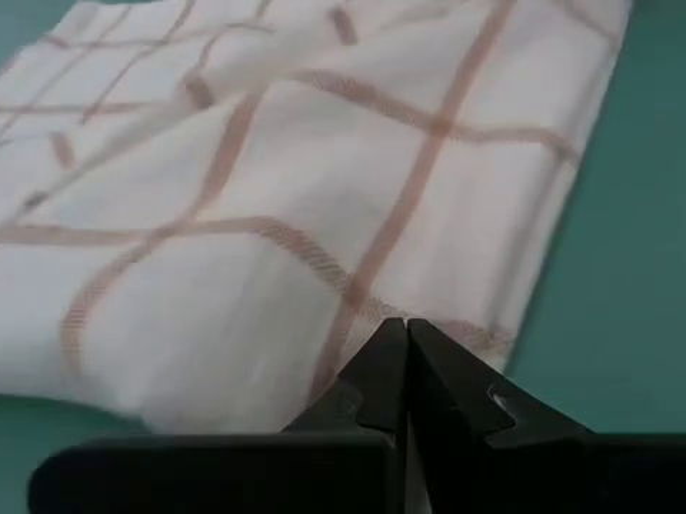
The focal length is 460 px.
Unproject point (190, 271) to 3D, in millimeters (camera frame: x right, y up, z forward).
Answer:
(-38, -4, 116)

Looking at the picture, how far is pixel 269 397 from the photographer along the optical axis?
0.345ft

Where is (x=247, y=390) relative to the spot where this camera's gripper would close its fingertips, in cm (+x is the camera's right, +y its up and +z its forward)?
(-3.6, -1.0, -0.4)

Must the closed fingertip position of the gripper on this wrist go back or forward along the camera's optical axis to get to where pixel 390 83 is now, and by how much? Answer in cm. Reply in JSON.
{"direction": "forward", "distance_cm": 3.3}

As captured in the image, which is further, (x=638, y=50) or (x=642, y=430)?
(x=638, y=50)

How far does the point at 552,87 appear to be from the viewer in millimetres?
139

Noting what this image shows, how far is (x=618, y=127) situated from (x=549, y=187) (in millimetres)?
43

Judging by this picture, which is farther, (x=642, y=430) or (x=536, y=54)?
(x=536, y=54)

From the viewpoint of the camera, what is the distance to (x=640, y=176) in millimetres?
133

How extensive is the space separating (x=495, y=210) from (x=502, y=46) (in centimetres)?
6.3

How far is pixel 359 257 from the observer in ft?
0.383

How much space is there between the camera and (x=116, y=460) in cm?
3.6

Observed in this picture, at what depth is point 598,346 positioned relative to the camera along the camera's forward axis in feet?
0.356

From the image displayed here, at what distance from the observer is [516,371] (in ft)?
0.361

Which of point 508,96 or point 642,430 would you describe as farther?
point 508,96

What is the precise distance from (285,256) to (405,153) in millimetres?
47

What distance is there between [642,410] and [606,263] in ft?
0.127

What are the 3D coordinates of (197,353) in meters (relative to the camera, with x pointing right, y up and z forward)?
(-0.033, -0.022, 0.106)

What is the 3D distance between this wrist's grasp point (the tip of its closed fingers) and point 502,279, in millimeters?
28

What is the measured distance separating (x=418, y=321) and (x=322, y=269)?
0.089 feet

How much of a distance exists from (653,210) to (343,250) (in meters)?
0.088

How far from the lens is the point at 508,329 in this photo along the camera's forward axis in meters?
0.107

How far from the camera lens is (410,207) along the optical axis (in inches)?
4.86

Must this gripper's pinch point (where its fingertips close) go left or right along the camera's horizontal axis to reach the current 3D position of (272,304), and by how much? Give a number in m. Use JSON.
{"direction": "left", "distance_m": 0.031}

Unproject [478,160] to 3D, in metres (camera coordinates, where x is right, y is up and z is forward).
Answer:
(0.038, 0.027, 0.129)
